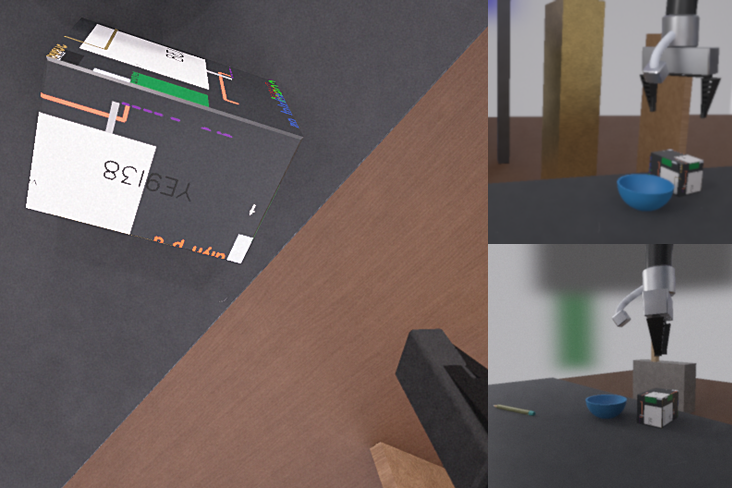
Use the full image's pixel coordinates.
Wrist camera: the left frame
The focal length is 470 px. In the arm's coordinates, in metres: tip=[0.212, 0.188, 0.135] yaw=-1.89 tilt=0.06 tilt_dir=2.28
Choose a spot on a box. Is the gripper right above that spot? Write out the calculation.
Box: pixel (158, 143)
Spot straight below the gripper: (181, 184)
Offset right in the image ≈ -0.007 m
Offset up in the image ≈ 0.015 m
Image right, in the arm's axes = (cos(yaw), sin(yaw)) = (cos(-1.89), sin(-1.89)) = (-0.314, -0.949)
Image up, in the arm's axes = (-sin(yaw), cos(yaw)) = (0.949, -0.314)
Move = offset right × image right + offset up × image up = -0.007 × (-0.314, -0.949) + 0.015 × (0.949, -0.314) = (0.016, 0.002) m
New position = tip + move = (0.212, 0.188) + (0.016, 0.002) = (0.228, 0.190) m
Length of the move = √(0.016² + 0.002²) = 0.016 m
Lined up (within 0.02 m)? 0.016 < 0.02, so yes
